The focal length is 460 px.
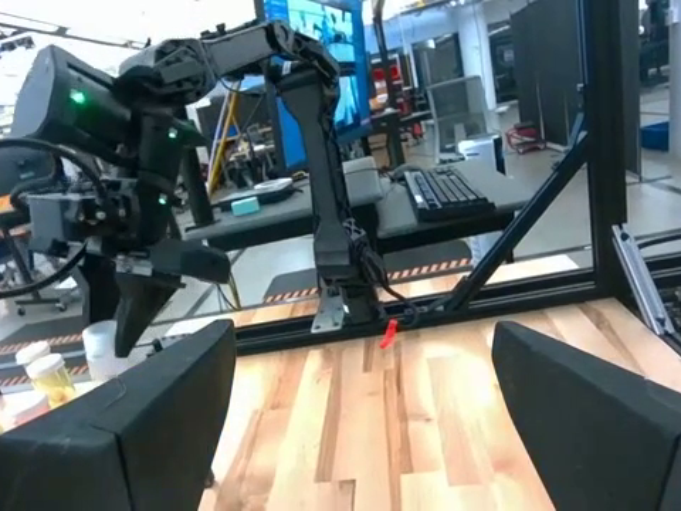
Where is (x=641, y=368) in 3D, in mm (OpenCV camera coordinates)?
(330, 124, 510)

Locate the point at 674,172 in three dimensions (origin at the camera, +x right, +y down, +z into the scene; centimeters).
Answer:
(261.2, -65.0, 366.0)

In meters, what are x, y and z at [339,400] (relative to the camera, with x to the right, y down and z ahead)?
(-0.002, 0.182, 0.573)

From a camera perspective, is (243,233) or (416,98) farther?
(416,98)

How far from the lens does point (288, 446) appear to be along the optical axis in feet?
1.69

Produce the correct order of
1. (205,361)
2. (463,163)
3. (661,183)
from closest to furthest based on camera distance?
(205,361)
(463,163)
(661,183)

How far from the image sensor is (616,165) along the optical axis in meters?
0.59

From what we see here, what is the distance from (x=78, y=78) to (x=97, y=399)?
354 millimetres

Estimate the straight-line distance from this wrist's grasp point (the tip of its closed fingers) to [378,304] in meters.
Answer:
0.61

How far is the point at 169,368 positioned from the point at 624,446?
7.2cm

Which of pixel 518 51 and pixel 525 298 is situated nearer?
pixel 525 298

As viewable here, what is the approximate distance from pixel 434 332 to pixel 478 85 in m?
3.40

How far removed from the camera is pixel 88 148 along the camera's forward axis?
0.35 m

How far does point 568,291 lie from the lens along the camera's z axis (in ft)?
2.19

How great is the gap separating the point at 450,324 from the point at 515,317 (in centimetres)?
9.1

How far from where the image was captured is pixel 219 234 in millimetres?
1014

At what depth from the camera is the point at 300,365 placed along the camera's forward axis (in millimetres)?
670

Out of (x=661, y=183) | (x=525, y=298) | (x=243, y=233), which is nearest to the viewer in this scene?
(x=525, y=298)

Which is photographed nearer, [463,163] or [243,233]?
[243,233]

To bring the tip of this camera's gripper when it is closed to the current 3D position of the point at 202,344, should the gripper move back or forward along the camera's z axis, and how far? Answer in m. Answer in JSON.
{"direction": "back", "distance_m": 0.020}

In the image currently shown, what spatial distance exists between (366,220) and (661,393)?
38.56 inches

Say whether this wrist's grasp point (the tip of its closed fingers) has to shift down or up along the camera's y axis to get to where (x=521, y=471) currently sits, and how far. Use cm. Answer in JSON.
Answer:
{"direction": "down", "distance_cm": 17.6}

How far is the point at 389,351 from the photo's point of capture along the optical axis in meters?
0.65

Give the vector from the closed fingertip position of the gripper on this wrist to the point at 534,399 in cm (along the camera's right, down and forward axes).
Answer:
(3.1, 0.8, -1.9)

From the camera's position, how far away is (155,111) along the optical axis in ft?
1.28

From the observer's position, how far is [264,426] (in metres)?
0.56

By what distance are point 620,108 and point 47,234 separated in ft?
2.08
